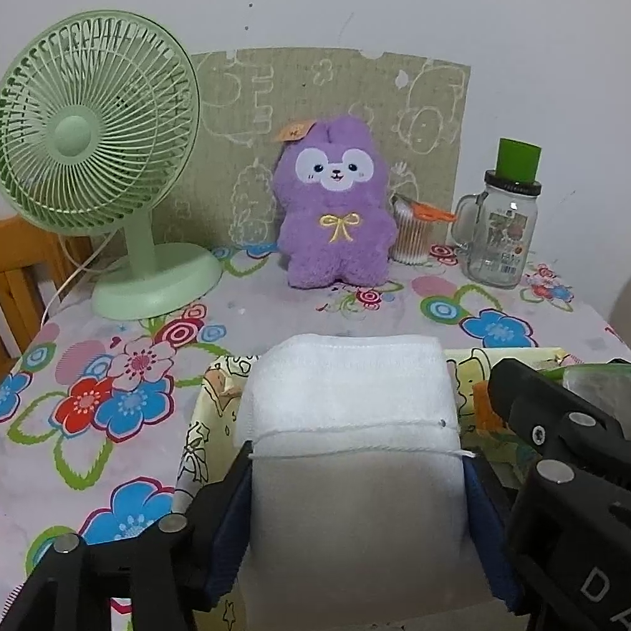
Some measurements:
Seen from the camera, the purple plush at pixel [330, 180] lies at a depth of 40.0 centimeters.
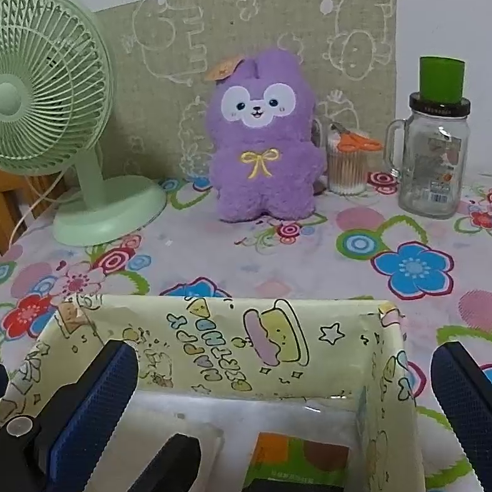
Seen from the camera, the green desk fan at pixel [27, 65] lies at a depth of 28.6 centimeters.
